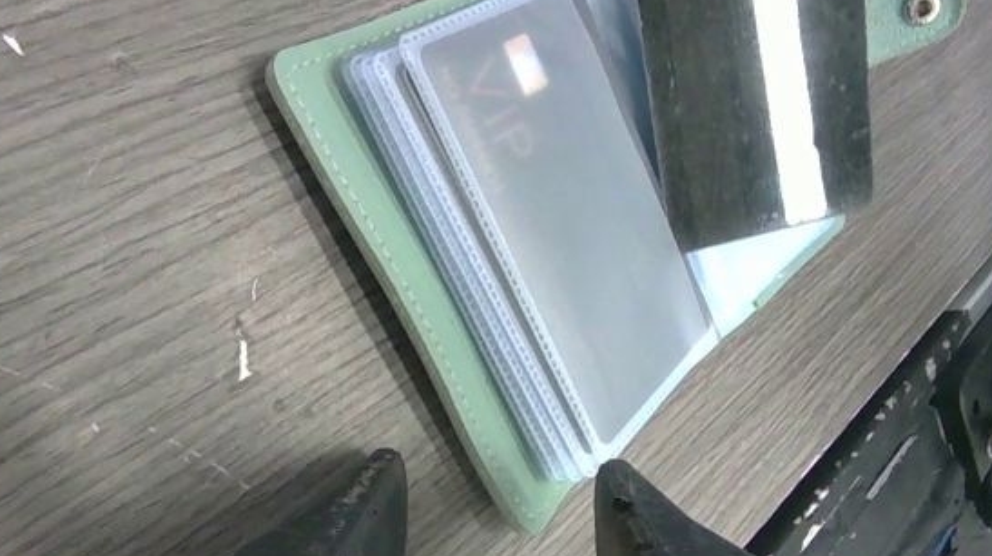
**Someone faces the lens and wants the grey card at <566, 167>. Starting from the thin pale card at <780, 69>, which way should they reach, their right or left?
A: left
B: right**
B

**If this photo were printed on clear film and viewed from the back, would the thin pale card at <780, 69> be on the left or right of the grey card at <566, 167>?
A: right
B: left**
B

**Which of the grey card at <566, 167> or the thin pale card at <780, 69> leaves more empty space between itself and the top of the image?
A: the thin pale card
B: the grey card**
B

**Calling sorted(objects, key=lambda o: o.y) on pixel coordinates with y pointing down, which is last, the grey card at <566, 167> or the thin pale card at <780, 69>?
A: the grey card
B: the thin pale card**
A

